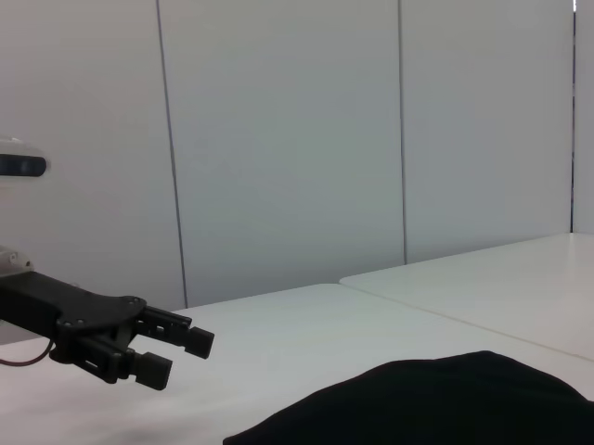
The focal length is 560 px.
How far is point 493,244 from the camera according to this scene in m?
1.090

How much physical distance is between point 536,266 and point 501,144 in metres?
0.268

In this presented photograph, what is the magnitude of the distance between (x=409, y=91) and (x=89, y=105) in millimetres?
522

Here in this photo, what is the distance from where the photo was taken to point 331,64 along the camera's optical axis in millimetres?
921

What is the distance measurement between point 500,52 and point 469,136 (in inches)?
6.46

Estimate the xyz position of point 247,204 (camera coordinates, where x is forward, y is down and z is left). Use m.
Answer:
(0.899, -0.032, 0.088)

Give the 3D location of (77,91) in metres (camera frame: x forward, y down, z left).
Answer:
(0.791, -0.186, 0.314)

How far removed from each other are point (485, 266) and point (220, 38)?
0.553m

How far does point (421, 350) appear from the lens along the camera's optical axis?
1.850ft

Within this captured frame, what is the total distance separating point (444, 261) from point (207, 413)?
0.627 m

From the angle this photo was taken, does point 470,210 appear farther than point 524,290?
Yes

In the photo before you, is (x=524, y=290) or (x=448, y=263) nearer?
(x=524, y=290)

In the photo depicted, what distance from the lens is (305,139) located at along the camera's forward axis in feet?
3.021

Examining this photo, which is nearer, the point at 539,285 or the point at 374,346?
the point at 374,346

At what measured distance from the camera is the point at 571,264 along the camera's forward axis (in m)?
0.901

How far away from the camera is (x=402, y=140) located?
98.6 centimetres

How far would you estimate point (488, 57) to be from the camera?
1029 mm

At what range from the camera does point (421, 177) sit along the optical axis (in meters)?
1.011

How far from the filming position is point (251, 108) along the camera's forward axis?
882mm

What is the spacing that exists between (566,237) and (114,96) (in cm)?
87.4

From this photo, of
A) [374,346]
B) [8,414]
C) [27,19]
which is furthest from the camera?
[27,19]

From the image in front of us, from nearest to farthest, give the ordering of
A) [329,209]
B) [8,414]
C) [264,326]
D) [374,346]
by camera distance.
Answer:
[8,414] → [374,346] → [264,326] → [329,209]

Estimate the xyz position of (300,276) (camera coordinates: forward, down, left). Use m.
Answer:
(0.945, 0.088, 0.004)
